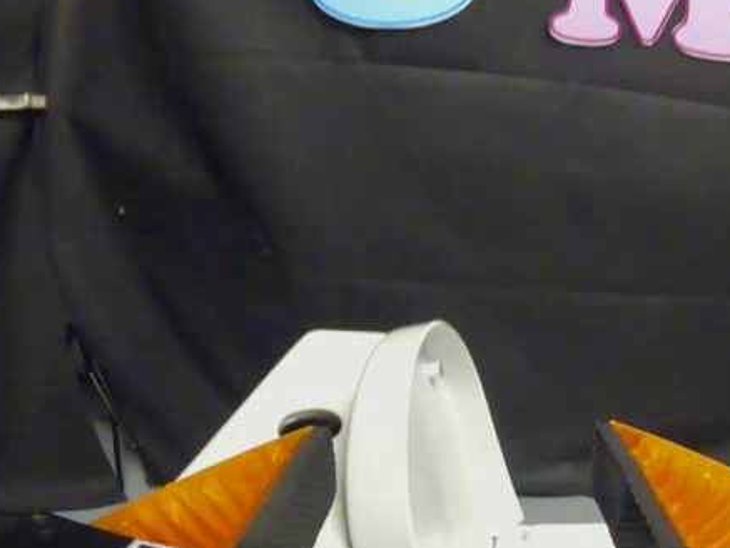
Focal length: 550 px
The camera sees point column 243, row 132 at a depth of 33.5 in.
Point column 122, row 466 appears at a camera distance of 46.0 in.
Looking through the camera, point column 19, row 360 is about 36.7 in away.
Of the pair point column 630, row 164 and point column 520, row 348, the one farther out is point column 520, row 348.
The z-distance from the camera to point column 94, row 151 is 36.5 in.
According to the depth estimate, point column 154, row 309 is 41.7 in from the camera.
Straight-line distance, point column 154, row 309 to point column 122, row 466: 19.6 in.
